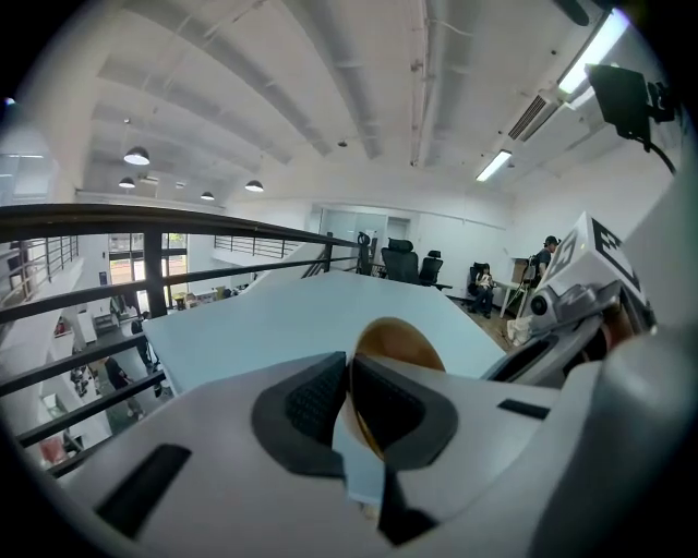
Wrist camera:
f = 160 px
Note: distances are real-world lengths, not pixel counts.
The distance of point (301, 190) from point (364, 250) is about 4.45 metres.
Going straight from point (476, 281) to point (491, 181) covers 3.17 metres.
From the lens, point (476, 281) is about 4.06 metres away.
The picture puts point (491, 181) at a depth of 3.69 metres.
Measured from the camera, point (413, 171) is 4.31 metres away.
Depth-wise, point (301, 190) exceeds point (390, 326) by 4.98 metres.
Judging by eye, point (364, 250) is 2.03 metres from the camera.
